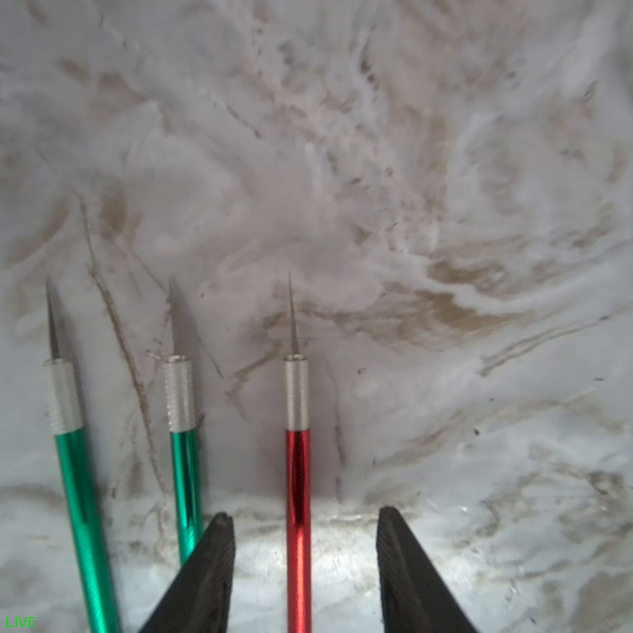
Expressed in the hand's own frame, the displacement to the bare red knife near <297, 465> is 0.001 metres to the left, 0.004 metres up and 0.018 metres forward.
